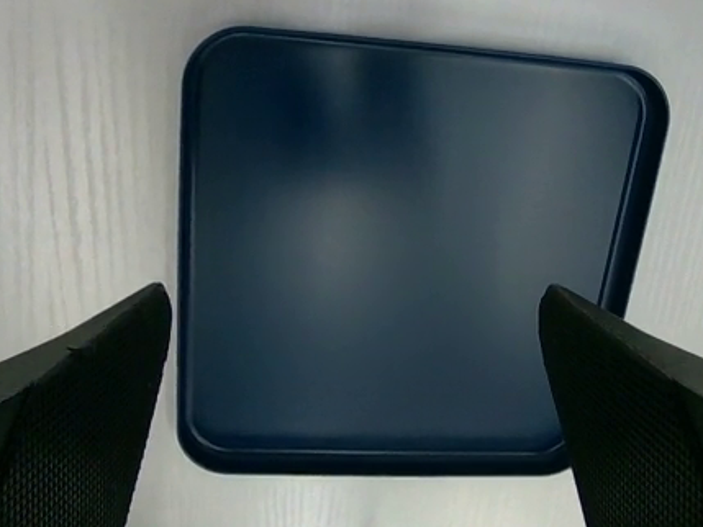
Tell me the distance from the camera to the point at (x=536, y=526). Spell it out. Thirty-three centimetres.
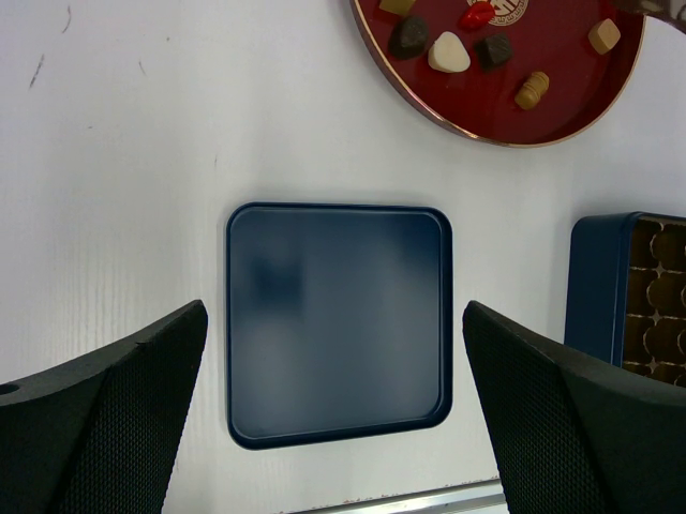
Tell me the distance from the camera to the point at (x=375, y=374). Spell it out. Thirty-five centimetres.
